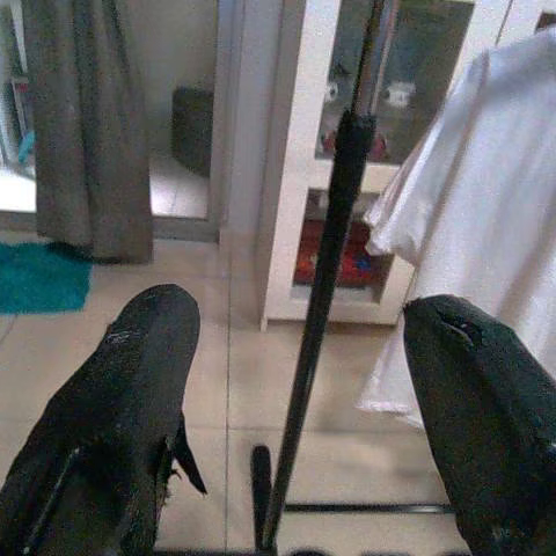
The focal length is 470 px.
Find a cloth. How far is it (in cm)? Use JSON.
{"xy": [93, 203], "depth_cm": 113.6}
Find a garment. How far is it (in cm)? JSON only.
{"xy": [505, 207], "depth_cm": 47.7}
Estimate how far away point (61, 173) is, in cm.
107.5
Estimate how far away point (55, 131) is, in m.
1.029
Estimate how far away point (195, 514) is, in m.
0.809
